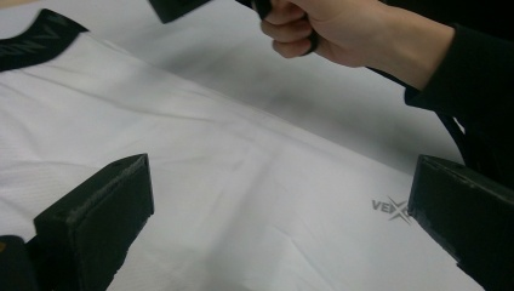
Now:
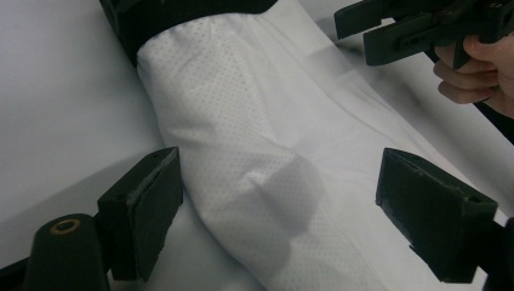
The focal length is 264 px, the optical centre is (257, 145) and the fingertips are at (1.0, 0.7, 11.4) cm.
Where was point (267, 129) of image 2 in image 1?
[26, 154]
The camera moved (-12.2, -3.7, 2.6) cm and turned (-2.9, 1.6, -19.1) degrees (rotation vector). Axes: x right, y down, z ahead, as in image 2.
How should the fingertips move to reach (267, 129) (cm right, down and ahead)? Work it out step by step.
Same point in image 1: (26, 154)
Lens distortion: small
Without the rotation = (26, 154) rotated by (2.9, -1.6, 19.1) degrees = (23, 61)
Parallax in x = 23 - 267 = -244 px
Pixels from centre = 23 - 257 = -234 px
Depth = (focal length * move right - pixels from centre * move ahead) / parallax = (264 * (-12.2) - (-234) * 2.6) / (-244) = (-3220.8 - (-608.4)) / (-244) = -2612.4 / (-244) = 10.7 cm
Right of the camera = (x - centre x) * depth / focal length = (267 - 257) * 10.7 / 264 = 0.4 cm
Down from the camera = (y - centre y) * depth / focal length = (129 - 145) * 10.7 / 264 = -0.6 cm
From the fingertips = (right, down, depth) - fingertips = (0.4, -0.6, 10.7) - (1.0, 0.7, 11.4) = (-0.6, -1.3, -0.7) cm
If I closed now, would that point be between the fingertips? maybe
